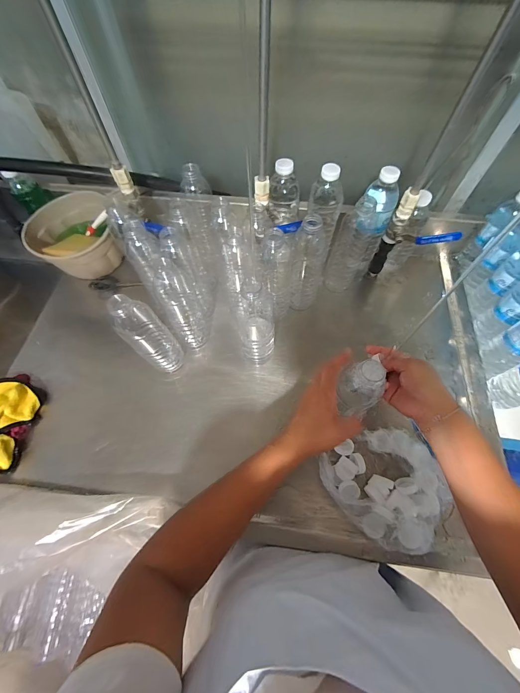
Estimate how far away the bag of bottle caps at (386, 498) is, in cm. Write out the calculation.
Edges: (355, 437), (431, 551)
Physical span ≈ 21.1 cm
Span in the image = √((431 - 355)² + (551 - 437)²) = 137 px
Focal length ≈ 290 px
Distance from the camera = focal length × physical span / span in the image = 290 × 21.1 / 137 = 44.7 cm
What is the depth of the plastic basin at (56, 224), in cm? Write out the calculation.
Edges: (21, 242), (116, 243)
Physical span ≈ 20.2 cm
Span in the image = √((116 - 21)² + (243 - 242)²) = 95 px
Distance from the camera = focal length × physical span / span in the image = 290 × 20.2 / 95 = 61.7 cm
